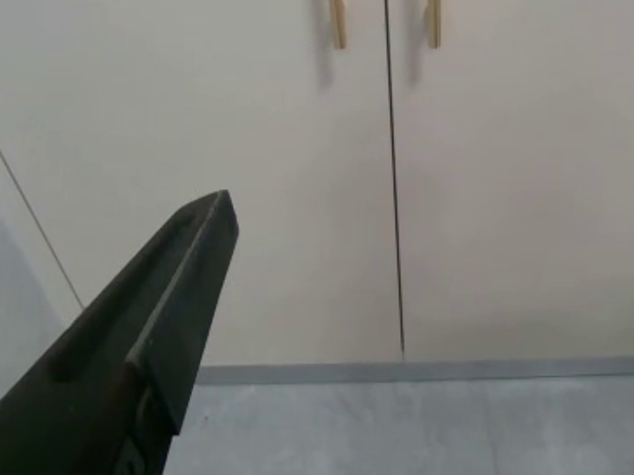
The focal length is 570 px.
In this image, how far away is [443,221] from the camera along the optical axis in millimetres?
630

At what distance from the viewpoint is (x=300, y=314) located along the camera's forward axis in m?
0.745

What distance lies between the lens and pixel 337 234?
658 mm

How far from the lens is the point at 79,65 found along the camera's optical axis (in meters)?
0.564

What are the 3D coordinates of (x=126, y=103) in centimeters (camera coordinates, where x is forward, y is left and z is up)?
(58.3, 18.3, 13.1)

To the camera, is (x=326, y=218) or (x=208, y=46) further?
(x=326, y=218)

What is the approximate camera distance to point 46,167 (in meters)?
0.639

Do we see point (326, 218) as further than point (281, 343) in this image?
No

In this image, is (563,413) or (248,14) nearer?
(248,14)

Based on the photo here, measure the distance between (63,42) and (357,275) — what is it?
39.0 cm

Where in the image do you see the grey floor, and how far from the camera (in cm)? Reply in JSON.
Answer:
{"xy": [373, 434], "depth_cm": 82.1}

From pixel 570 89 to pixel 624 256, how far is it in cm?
24.0

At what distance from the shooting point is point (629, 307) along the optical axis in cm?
67.9

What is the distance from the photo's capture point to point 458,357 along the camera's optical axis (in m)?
0.774

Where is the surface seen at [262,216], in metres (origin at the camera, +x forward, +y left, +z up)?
(0.653, 0.058, 0.022)

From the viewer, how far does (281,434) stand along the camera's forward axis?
0.848 metres

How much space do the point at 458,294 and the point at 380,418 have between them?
25.7cm

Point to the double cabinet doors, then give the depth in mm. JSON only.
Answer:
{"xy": [547, 174], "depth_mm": 577}

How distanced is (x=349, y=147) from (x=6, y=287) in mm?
427
